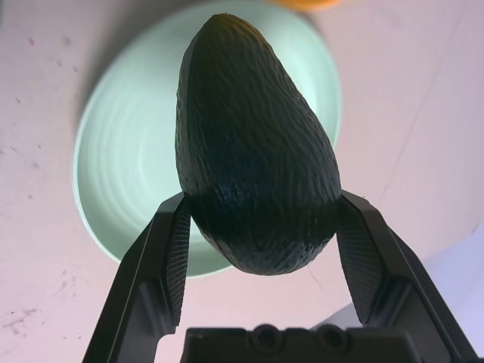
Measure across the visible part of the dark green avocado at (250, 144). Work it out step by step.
Physical size ~ 5.4 cm
Opposite edges: (178, 172), (317, 119)
Size in the image = sqrt((317 - 178)**2 + (172 - 119)**2) = 149 px
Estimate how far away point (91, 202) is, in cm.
17.3
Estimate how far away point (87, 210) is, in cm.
17.4
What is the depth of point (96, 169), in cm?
16.7
